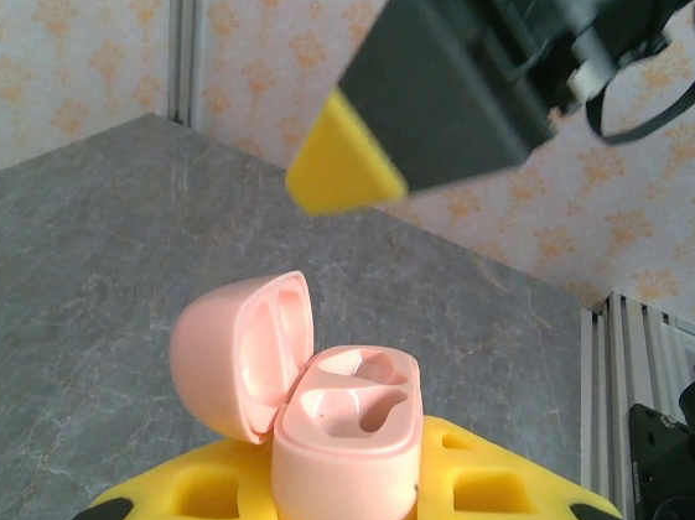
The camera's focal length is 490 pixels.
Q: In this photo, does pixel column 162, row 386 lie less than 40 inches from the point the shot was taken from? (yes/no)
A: yes
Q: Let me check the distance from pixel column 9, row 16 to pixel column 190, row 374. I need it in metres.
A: 0.629 metres
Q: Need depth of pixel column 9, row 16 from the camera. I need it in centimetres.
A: 51.4 centimetres
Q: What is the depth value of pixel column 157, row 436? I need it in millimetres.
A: 366 millimetres
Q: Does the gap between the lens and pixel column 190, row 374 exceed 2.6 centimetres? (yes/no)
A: yes
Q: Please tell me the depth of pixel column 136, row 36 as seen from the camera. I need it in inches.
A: 26.9 inches
